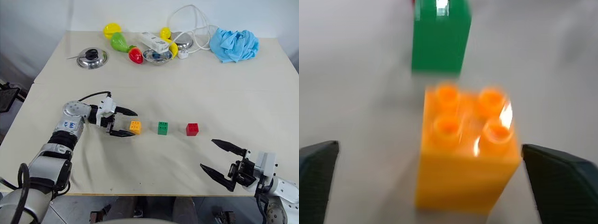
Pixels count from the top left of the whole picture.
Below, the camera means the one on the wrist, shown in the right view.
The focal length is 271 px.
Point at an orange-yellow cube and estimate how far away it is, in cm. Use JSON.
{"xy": [466, 149], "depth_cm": 9.0}
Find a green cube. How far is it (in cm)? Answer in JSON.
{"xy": [440, 33], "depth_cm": 15.9}
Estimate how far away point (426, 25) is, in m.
0.156
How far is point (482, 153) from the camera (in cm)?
8.9
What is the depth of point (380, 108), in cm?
15.6
